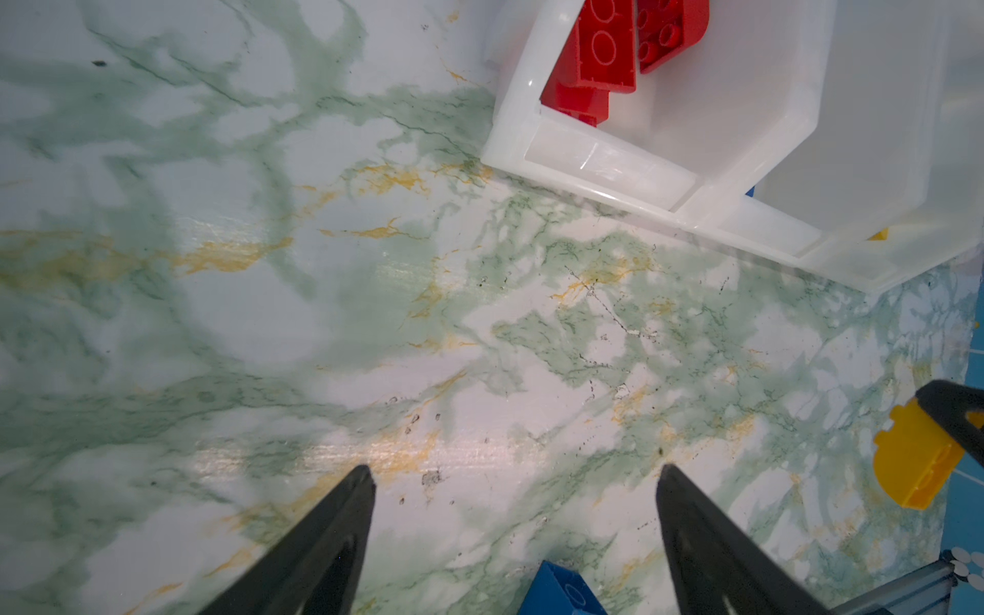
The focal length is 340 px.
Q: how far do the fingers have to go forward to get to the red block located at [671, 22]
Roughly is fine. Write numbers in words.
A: Sixteen centimetres.
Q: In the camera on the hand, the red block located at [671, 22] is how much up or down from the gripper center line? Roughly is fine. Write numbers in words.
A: Up by twelve centimetres.
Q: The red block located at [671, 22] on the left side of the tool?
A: No.
